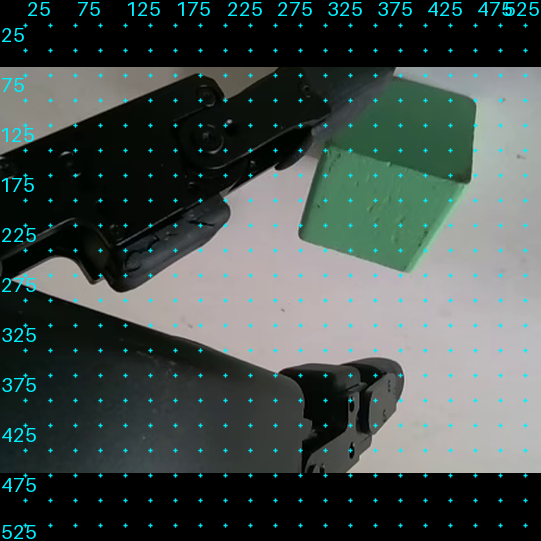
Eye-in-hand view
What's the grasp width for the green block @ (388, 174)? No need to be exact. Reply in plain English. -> The green block @ (388, 174) is approximately 0.05 m in width.
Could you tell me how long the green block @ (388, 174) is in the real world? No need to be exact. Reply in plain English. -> At full length, the green block @ (388, 174) measures close to 0.07 m.
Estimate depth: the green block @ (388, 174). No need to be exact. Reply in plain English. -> The green block @ (388, 174) appears at a camera distance of 0.16 m.
